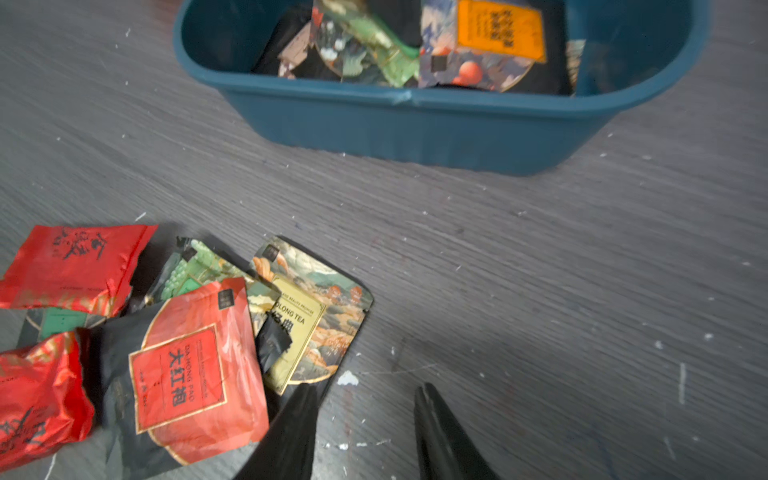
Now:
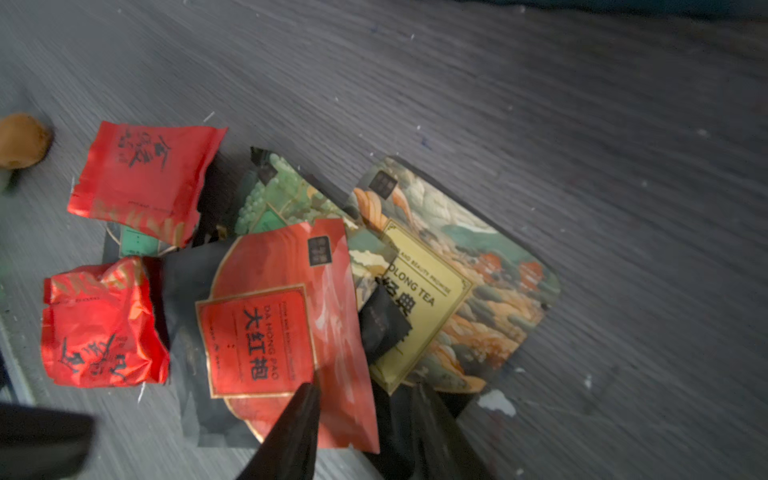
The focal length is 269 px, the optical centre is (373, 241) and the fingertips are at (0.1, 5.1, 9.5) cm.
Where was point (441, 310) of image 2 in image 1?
[309, 325]
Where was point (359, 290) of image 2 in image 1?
[255, 322]
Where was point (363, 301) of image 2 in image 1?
[258, 329]
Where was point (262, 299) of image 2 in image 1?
[184, 341]
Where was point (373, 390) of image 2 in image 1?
[264, 391]
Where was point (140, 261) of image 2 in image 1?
[72, 333]
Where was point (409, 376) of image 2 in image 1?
[292, 376]
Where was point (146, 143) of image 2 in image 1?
[83, 239]
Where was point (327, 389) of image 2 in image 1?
[230, 397]
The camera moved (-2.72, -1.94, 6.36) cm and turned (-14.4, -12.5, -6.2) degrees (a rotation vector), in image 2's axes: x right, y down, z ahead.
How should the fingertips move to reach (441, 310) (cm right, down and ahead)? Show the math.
In image 1: (309, 325)
Lens distortion: small
Without the rotation = (309, 325) rotated by (14.4, 12.5, 6.2) degrees = (366, 250)
Disparity in x = 366 - 441 = -75 px
Pixels from centre = 366 - 373 = -7 px
Depth = (focal length · move right - pixels from centre · move ahead) / disparity = (269 · (-2.72) - (-7) · 6.36) / (-75) = (-731.68 - (-44.52)) / (-75) = -687.16 / (-75) = 9.2 cm
Right of the camera ≈ 2.3 cm
Down from the camera ≈ 2.2 cm
From the fingertips = (right, down, depth) - fingertips = (2.3, 2.2, 9.2) - (0.1, 5.1, 9.5) = (2.2, -2.9, -0.3) cm
Between the fingers? no
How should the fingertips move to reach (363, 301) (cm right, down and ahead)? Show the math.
In image 1: (258, 329)
Lens distortion: small, but non-square pixels can throw off triangulation
Depth by eye ≈ 9.0 cm
Right of the camera ≈ -0.3 cm
Down from the camera ≈ 1.8 cm
From the fingertips = (right, down, depth) - fingertips = (-0.3, 1.8, 9.0) - (0.1, 5.1, 9.5) = (-0.4, -3.3, -0.5) cm
Between the fingers? no
